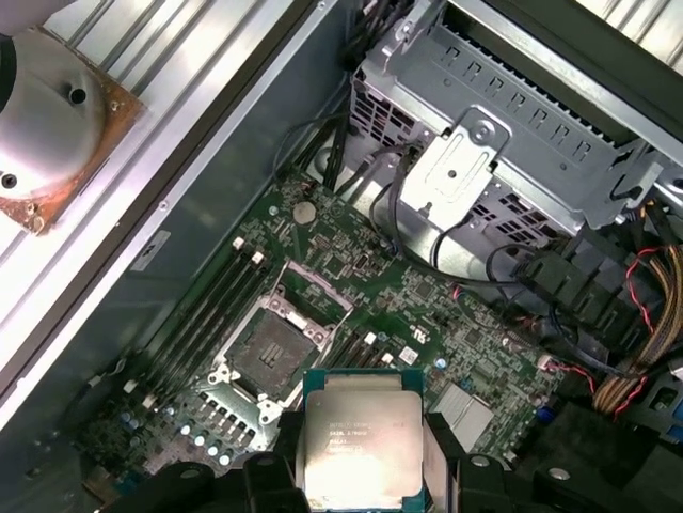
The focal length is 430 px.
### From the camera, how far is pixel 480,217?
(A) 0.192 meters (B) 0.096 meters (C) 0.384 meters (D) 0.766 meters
C

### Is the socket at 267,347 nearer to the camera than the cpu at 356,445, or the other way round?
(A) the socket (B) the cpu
B

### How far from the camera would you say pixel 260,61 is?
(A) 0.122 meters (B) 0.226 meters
B

